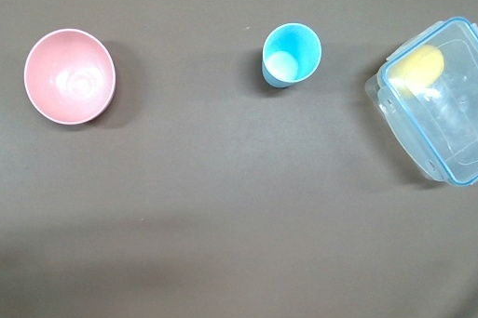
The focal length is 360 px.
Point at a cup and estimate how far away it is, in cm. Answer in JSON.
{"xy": [292, 50], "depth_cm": 54.4}
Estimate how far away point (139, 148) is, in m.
0.581
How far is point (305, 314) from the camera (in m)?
0.593
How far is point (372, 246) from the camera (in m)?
0.576
